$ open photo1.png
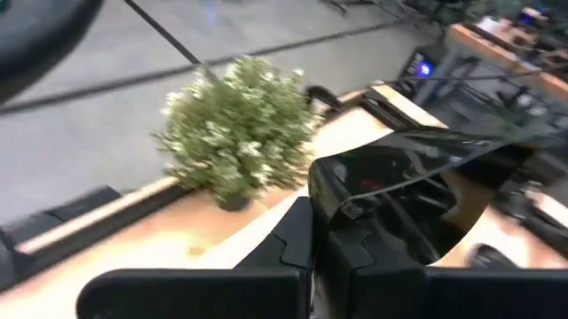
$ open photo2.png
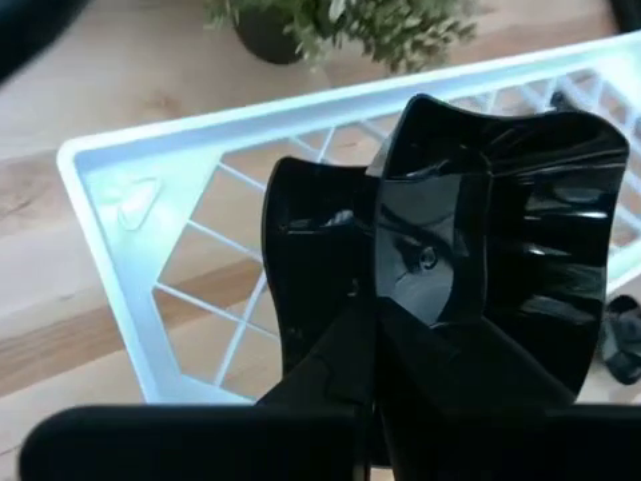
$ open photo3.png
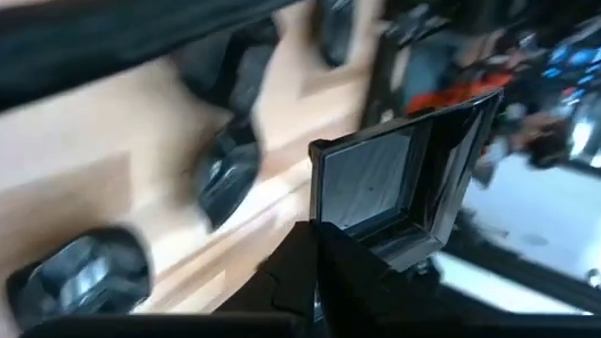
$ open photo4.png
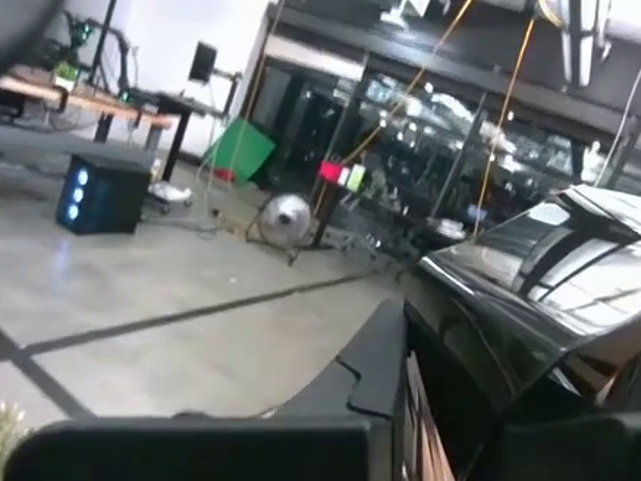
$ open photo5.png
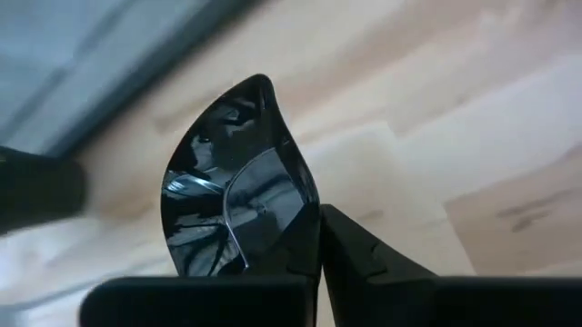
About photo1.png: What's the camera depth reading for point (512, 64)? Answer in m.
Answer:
~1.5m
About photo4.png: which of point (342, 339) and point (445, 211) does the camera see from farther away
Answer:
point (445, 211)
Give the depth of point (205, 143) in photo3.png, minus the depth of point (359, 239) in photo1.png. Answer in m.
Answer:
0.2m
